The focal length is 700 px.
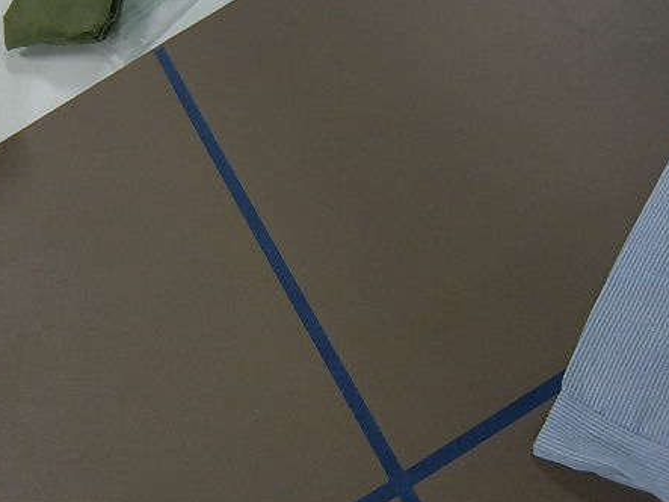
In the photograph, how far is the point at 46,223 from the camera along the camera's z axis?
1.831 ft

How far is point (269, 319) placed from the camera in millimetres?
490

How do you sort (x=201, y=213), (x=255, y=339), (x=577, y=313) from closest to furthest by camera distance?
(x=577, y=313)
(x=255, y=339)
(x=201, y=213)

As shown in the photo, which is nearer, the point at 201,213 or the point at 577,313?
the point at 577,313

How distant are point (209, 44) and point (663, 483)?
0.458 metres

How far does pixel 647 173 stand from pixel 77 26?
0.567 meters

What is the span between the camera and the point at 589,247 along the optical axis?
18.08 inches

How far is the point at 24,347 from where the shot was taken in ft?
1.721

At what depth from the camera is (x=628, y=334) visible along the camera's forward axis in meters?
0.431

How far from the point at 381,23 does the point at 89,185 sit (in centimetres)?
26.6

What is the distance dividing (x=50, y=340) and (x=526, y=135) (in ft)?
1.233

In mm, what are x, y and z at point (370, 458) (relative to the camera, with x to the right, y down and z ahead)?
(23, 130, 445)

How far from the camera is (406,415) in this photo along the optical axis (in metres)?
0.449

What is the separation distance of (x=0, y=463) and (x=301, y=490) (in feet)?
0.712

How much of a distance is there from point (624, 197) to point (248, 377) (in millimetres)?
280

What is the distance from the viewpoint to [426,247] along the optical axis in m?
0.483

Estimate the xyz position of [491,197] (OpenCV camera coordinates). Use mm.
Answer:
(109, -37, 485)

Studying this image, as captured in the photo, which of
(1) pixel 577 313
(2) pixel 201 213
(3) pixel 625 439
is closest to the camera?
(3) pixel 625 439

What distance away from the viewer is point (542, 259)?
0.463m

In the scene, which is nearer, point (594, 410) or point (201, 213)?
point (594, 410)

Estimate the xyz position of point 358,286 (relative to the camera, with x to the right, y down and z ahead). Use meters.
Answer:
(0.017, 0.024, 0.484)

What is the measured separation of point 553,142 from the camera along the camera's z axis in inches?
19.20

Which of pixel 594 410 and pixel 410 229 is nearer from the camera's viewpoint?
pixel 594 410
